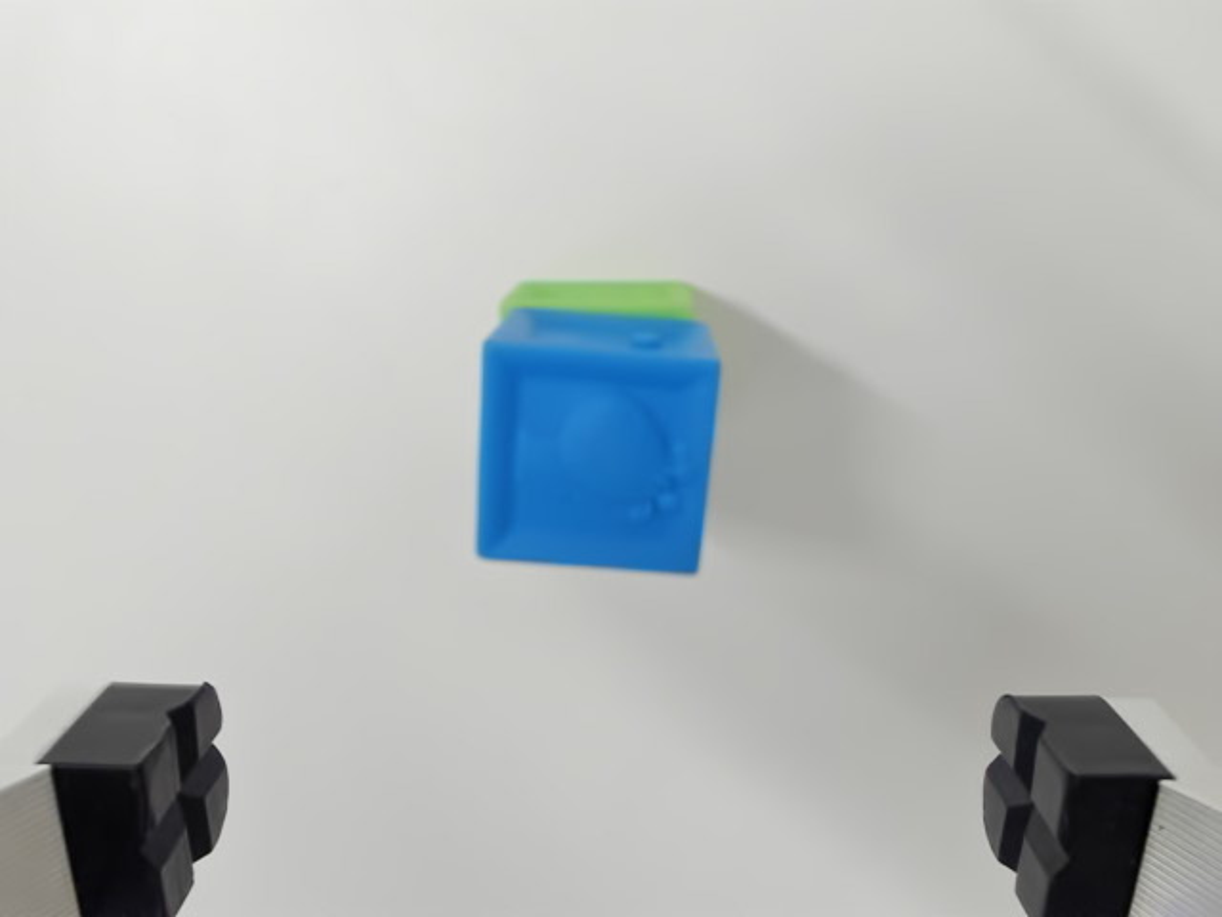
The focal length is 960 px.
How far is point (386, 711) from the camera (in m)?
0.36
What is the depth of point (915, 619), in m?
0.35
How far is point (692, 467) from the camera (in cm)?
22.4
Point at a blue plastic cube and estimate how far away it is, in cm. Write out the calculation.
Position in the image: (600, 402)
Edge pixels: (481, 431), (710, 448)
Apparent size = √((710 - 481)² + (448 - 431)²) = 230 px
True size ≈ 5.3 cm
Depth = focal length × true size / apparent size = 960 × 5.3 / 230 = 22.1 cm
